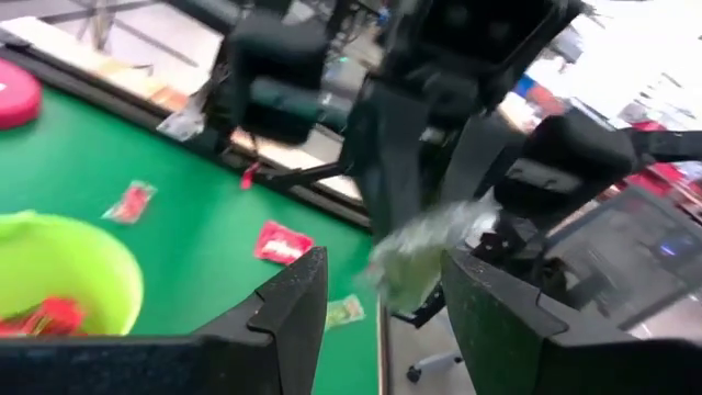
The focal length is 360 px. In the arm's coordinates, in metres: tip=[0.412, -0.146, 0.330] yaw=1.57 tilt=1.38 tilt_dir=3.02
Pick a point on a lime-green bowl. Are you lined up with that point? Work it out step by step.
Lime-green bowl: at (64, 261)
Where the gripper would land if lowered straight down: (384, 265)
Error right in the picture ≈ -0.157 m
Error up in the picture ≈ 0.148 m
Picture right, in the arm's axes = (cos(yaw), sin(yaw)) = (cos(1.57), sin(1.57)) = (0.001, 1.000)
Picture up, in the arm's axes = (-sin(yaw), cos(yaw)) = (-1.000, 0.001)
Move = error right * picture right + error up * picture up = -0.157 * (0.001, 1.000) + 0.148 * (-1.000, 0.001) = (-0.148, -0.157) m
Target = tip + move = (0.412, -0.146) + (-0.148, -0.157) = (0.264, -0.303) m
Length of the move = sqrt((-0.148)^2 + (-0.157)^2) = 0.216 m
Lined up (within 0.02 m)? 0.216 >= 0.02, so no
